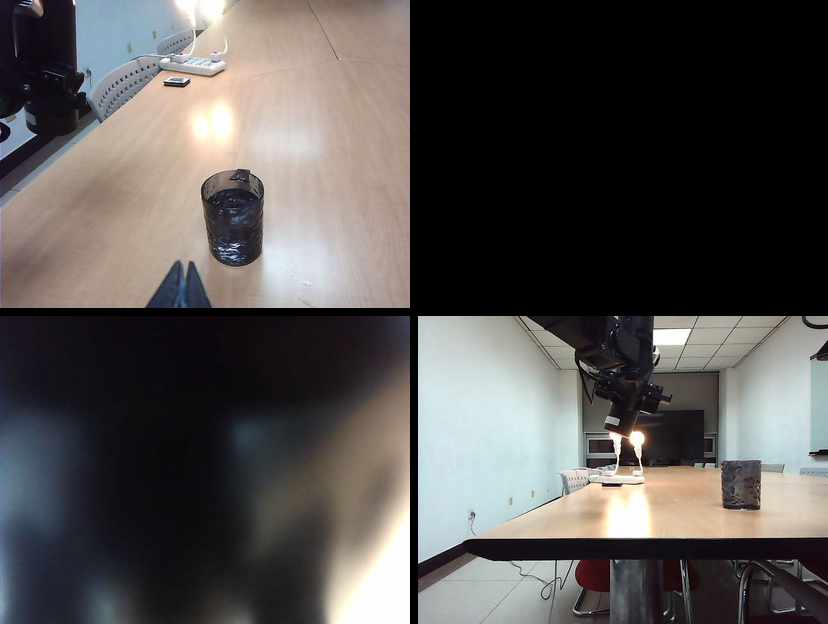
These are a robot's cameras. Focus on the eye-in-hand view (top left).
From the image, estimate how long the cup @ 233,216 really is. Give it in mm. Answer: Best guess, 123mm.
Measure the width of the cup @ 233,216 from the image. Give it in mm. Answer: Around 71mm across.
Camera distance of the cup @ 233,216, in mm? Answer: I'd estimate 332mm.
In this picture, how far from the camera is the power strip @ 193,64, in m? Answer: The depth is 1.126m.
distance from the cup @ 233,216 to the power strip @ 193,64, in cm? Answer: Estimated: 89.9cm.
